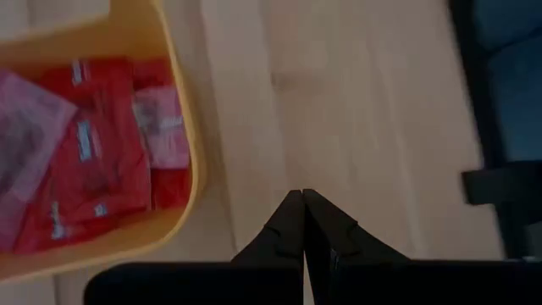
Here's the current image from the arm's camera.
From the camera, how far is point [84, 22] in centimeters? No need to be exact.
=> 16
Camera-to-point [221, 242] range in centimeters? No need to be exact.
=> 21
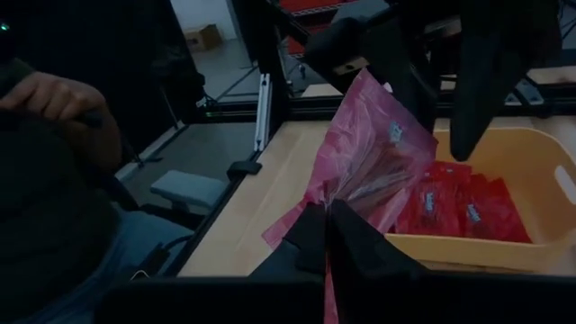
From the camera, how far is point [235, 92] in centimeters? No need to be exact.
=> 337
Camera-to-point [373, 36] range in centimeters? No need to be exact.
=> 17
